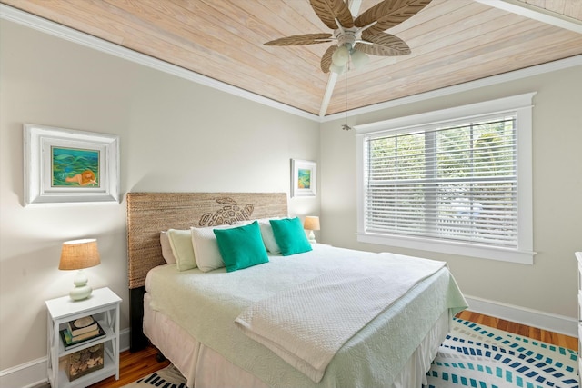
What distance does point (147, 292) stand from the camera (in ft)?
7.81

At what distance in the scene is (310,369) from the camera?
1.15m

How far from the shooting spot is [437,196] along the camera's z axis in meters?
3.38

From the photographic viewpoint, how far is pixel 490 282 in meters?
3.01

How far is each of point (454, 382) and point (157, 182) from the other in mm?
3019

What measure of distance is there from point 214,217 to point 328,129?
8.30 ft

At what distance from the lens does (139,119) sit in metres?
2.51

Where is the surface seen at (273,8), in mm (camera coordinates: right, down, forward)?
(-144, -1509, 2154)

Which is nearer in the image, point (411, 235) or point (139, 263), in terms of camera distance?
point (139, 263)

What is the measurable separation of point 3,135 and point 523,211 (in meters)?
4.61

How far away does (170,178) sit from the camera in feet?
8.93

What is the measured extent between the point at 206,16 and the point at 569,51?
3.32 metres

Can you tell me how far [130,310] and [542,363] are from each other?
351 centimetres

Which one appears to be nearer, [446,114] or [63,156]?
[63,156]

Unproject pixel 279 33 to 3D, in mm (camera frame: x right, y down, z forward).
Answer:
(-105, -1488, 2449)

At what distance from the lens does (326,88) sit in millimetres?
3621

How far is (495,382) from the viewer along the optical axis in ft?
6.42

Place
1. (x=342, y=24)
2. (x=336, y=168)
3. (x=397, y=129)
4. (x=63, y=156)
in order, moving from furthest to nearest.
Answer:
(x=336, y=168) > (x=397, y=129) > (x=63, y=156) > (x=342, y=24)

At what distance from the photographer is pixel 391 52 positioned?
1.83 metres

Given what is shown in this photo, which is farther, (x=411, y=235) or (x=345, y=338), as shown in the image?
(x=411, y=235)

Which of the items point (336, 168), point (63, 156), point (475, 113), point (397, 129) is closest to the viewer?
point (63, 156)

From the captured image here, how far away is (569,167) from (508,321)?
5.57 feet

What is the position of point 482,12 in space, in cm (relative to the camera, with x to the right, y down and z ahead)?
(157, -149, 217)
